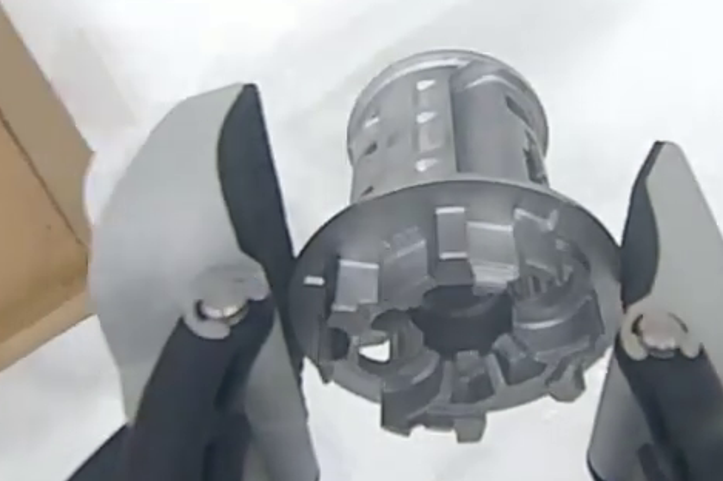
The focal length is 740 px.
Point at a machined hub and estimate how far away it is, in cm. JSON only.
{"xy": [458, 295], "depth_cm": 11.7}
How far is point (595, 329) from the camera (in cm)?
11.6
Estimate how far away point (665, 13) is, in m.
0.307
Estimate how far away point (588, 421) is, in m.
0.318
